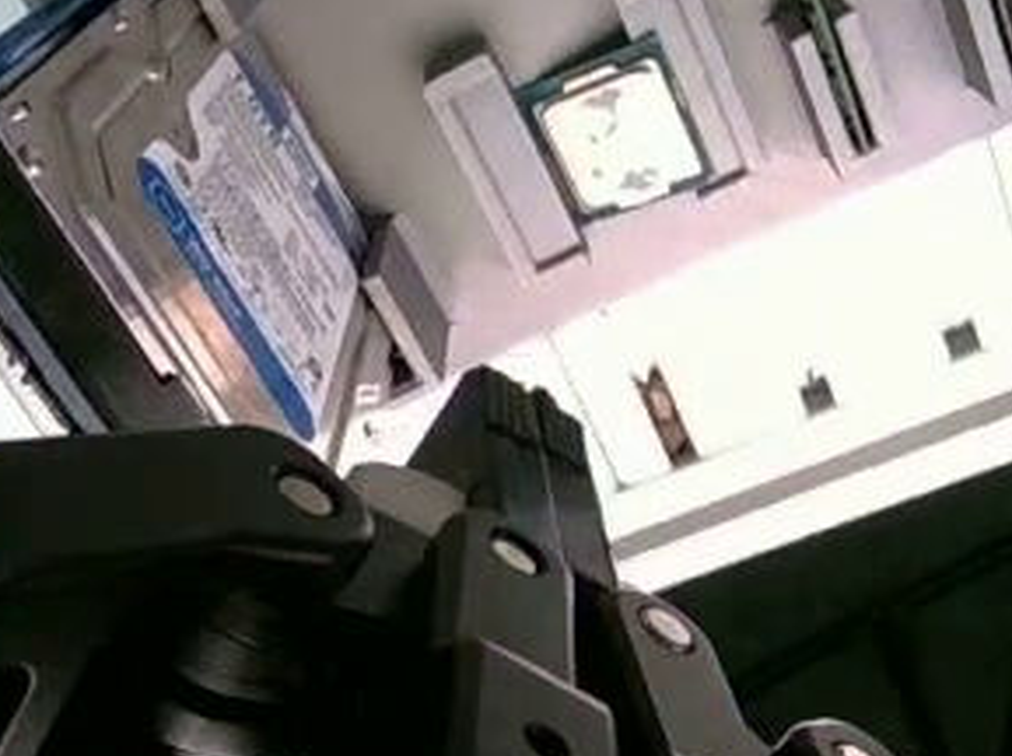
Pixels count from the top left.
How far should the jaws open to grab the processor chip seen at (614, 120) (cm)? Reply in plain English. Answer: The real-world width of the processor chip seen at (614, 120) is close to 3.2cm.
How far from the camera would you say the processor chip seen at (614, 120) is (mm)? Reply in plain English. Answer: Measured from the camera, the processor chip seen at (614, 120) is 327mm away.
